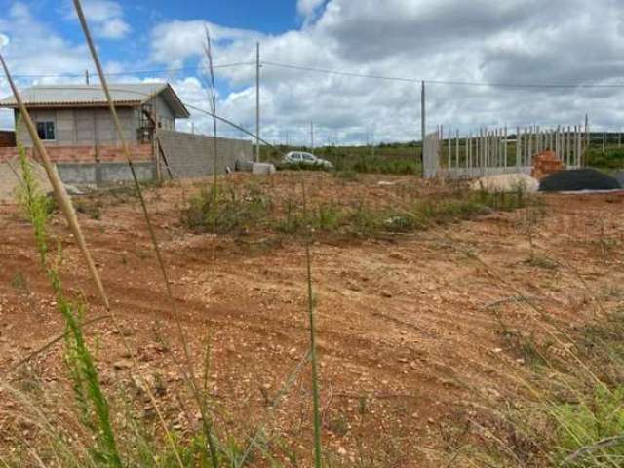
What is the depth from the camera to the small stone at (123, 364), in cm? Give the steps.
Edges: (112, 364), (132, 364)
Physical size across the view ≈ 9.4 cm
Size in the image = 132 - 112 = 20 px
Focal length ≈ 540 px
Distance from the camera = focal length × physical size / size in the image = 540 × 9.4 / 20 = 253.8 cm
